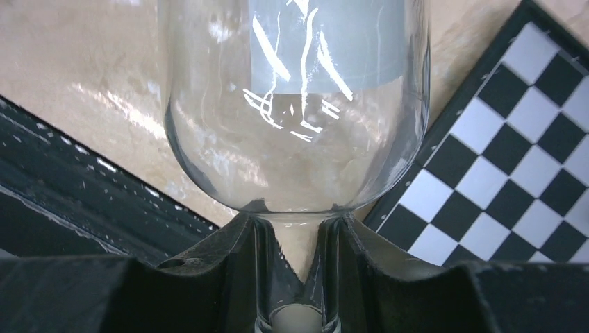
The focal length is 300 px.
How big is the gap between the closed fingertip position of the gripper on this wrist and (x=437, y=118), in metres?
0.176

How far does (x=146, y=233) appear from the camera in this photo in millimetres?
265

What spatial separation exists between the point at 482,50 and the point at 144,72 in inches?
11.43

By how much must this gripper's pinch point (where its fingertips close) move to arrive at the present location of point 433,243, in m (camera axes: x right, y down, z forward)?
(0.122, 0.040, 0.122)

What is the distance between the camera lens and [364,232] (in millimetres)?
102

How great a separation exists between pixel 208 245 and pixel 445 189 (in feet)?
0.760

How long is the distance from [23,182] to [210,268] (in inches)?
11.02

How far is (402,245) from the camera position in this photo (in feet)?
0.881

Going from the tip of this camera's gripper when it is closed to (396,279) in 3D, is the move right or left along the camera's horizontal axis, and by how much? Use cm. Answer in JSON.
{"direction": "right", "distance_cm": 2.0}

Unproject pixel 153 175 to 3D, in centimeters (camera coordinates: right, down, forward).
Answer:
(-12.8, 0.4, 26.1)

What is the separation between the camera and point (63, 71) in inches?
9.48

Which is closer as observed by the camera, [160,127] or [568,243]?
[160,127]

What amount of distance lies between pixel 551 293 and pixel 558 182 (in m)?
0.315

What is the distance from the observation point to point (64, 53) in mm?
239

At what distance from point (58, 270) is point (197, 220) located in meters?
0.248

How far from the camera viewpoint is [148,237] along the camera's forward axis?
0.873 feet

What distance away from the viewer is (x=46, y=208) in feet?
0.830

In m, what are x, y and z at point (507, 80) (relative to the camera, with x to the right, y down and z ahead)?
(0.173, -0.076, 0.249)

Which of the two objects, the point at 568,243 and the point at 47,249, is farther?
the point at 568,243

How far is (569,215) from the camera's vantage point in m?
0.276

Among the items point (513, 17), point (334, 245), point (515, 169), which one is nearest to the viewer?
point (334, 245)

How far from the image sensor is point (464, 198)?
0.869 feet

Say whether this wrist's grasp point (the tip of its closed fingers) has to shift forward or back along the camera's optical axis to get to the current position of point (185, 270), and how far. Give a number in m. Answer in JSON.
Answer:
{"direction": "back", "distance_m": 0.088}

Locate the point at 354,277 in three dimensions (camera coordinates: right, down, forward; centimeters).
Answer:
(1.7, 3.3, 9.2)

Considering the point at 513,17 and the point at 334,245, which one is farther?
the point at 513,17

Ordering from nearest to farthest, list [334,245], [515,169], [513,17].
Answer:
1. [334,245]
2. [513,17]
3. [515,169]

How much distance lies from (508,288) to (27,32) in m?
0.333
